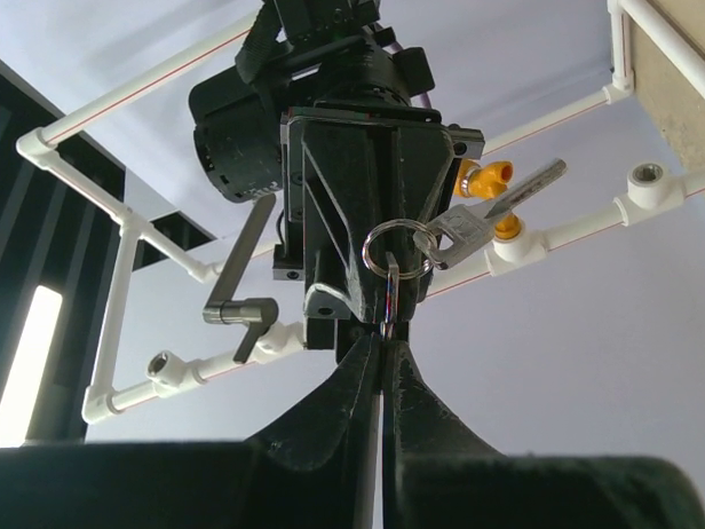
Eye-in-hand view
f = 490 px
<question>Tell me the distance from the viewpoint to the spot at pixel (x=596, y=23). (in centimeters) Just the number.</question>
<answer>82.6</answer>
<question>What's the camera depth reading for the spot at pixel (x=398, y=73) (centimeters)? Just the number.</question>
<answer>25.7</answer>
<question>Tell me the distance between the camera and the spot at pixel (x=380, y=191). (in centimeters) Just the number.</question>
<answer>15.4</answer>
